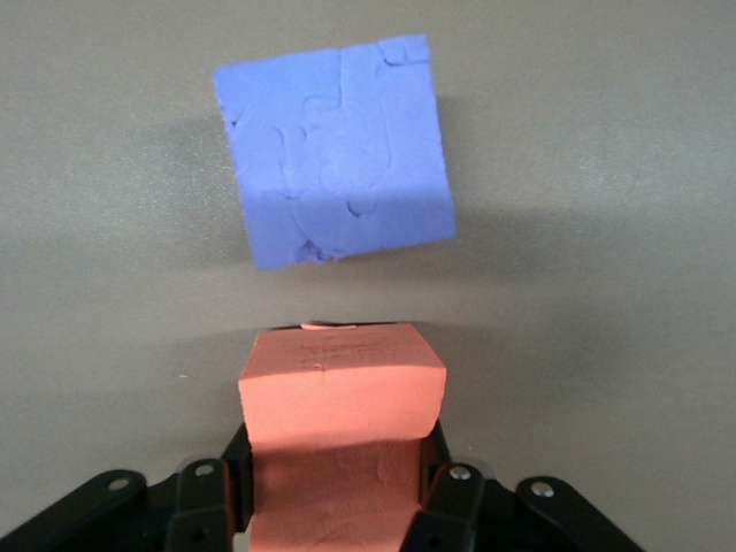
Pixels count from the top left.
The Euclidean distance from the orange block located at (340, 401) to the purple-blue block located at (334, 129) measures 7.9 cm.
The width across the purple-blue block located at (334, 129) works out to 6.0 cm.
